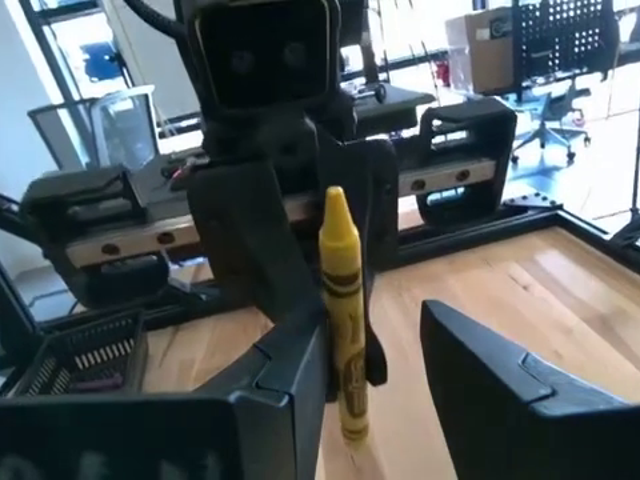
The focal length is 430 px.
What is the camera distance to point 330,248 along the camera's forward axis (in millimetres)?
86

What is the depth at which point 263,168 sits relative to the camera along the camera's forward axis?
147 millimetres

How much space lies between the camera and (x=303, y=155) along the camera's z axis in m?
0.164

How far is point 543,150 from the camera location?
127.70 inches

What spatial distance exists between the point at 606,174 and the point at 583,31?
114.5 centimetres

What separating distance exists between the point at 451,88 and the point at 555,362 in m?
2.424

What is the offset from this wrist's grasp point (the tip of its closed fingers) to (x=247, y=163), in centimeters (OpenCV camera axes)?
(-4.1, -4.4, 3.9)

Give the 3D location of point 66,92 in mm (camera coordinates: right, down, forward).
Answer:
(-1803, -1050, 3155)

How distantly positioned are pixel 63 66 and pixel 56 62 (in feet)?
0.147

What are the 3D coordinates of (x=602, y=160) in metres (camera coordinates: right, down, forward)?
(1.993, -0.561, 2.920)

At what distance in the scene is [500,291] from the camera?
1.569 feet

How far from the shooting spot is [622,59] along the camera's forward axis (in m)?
1.976

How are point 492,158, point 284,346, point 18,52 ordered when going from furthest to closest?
point 18,52 → point 492,158 → point 284,346

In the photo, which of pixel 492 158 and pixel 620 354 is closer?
pixel 492 158

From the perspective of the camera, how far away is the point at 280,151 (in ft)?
0.537

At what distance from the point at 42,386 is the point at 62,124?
102.99 inches

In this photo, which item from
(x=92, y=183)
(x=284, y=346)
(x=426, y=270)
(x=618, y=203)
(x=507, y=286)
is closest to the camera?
(x=284, y=346)

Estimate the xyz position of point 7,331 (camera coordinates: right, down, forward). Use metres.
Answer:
(-0.389, 0.114, 0.557)

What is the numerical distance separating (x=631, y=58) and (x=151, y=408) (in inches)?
103.36

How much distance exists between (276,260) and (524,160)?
3.554m

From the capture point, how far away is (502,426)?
6.4 centimetres

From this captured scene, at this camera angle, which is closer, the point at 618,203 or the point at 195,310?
the point at 195,310

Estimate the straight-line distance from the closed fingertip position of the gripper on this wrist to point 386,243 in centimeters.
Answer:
6.6

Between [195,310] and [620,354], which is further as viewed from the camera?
[195,310]

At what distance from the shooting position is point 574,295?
440 millimetres

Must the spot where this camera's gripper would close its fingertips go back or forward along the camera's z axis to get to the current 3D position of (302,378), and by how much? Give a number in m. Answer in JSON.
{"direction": "back", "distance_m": 0.041}

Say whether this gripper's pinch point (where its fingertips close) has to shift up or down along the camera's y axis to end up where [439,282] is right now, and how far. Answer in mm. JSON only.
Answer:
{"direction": "down", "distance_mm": 33}
